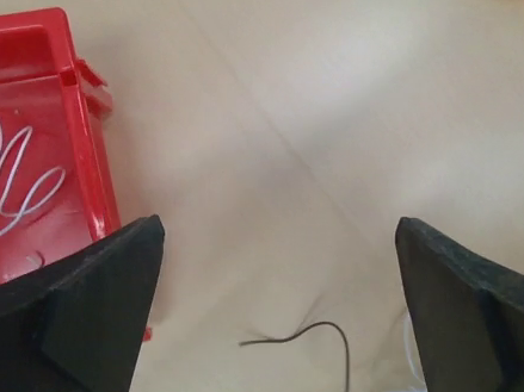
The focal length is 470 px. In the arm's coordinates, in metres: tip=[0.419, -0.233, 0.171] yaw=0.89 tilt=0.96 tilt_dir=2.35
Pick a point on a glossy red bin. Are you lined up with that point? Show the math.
Glossy red bin: at (91, 157)
Spot straight below the gripper: (251, 215)
Gap right in the picture ≈ -0.080 m
Gap up in the picture ≈ 0.029 m
Picture right, in the arm's axes = (cos(yaw), sin(yaw)) = (cos(0.89), sin(0.89)) = (0.629, 0.777)
Picture up, in the arm's axes = (-sin(yaw), cos(yaw)) = (-0.777, 0.629)
Move = gap right × picture right + gap up × picture up = -0.080 × (0.629, 0.777) + 0.029 × (-0.777, 0.629) = (-0.073, -0.044) m
Target = tip + move = (0.419, -0.233) + (-0.073, -0.044) = (0.346, -0.277) m
Distance to move = √((-0.073)² + (-0.044)²) = 0.085 m
Lined up (within 0.02 m)? 0.085 ≥ 0.02, so no
